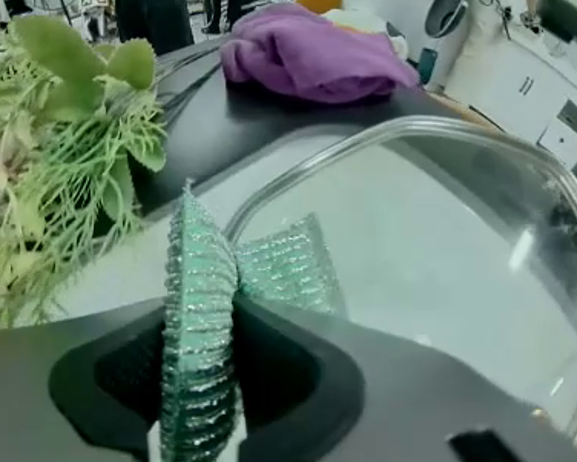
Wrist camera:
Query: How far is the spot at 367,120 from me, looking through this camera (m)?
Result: 0.155 m
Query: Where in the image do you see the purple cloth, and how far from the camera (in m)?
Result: 316,49, 0.115 m
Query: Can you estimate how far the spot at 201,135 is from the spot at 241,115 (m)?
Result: 0.032 m
